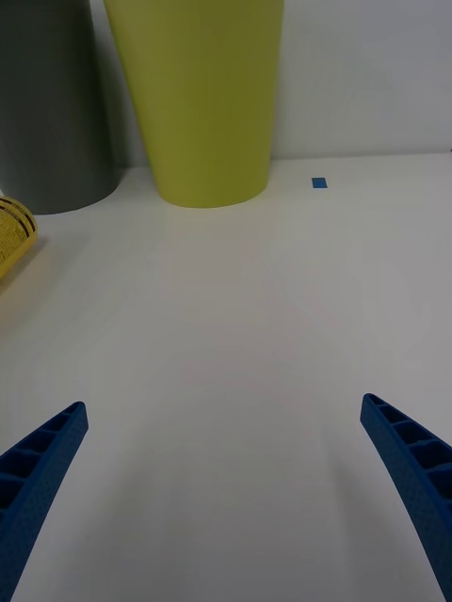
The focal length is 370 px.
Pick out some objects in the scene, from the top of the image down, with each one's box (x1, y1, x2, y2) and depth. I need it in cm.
1. dark gray cylinder: [0, 0, 118, 214], 45.2 cm
2. yellow-green cup: [105, 0, 283, 207], 36.7 cm

